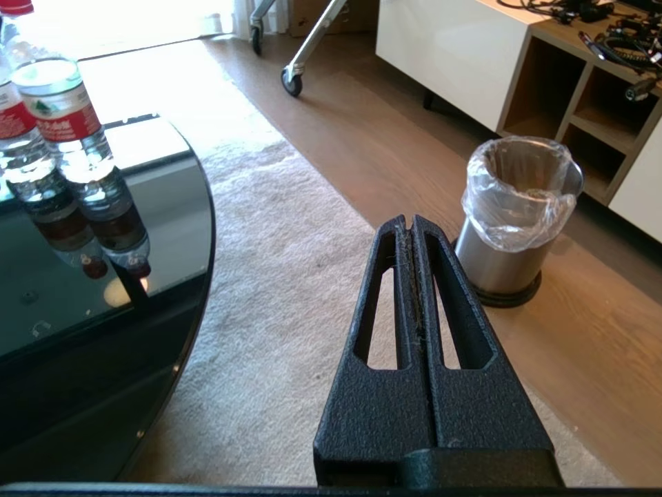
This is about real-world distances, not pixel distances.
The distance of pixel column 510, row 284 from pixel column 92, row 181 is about 31.8 inches.
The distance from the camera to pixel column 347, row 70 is 70.8 inches.
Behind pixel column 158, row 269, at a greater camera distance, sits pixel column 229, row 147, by 37.3 inches.
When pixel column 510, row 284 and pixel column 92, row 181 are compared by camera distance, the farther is pixel column 510, row 284.
